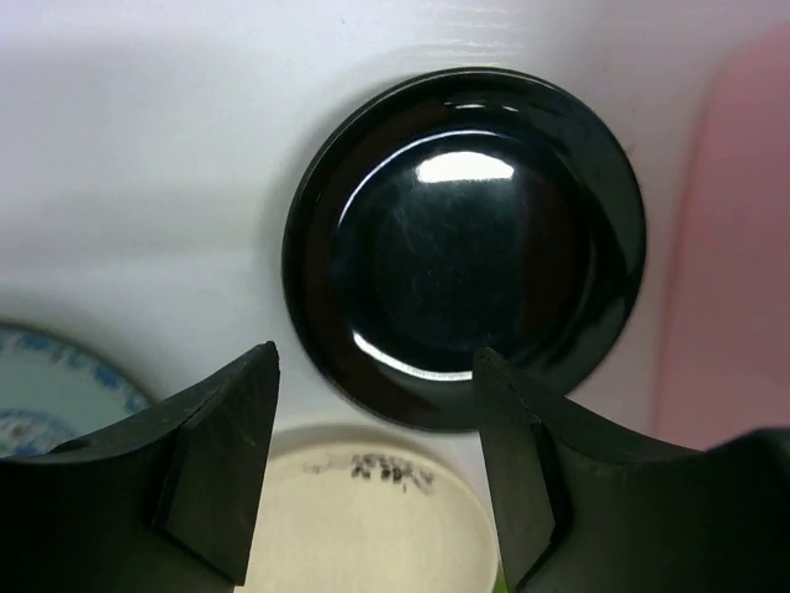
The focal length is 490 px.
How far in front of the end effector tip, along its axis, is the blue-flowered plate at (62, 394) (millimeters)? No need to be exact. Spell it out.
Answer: Sixteen millimetres
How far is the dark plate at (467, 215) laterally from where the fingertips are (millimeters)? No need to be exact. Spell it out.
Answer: Thirty-five millimetres right
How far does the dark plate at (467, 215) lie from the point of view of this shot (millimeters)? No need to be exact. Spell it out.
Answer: Two hundred millimetres
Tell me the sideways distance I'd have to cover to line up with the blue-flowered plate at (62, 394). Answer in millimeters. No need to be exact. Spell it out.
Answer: One hundred thirty-three millimetres left
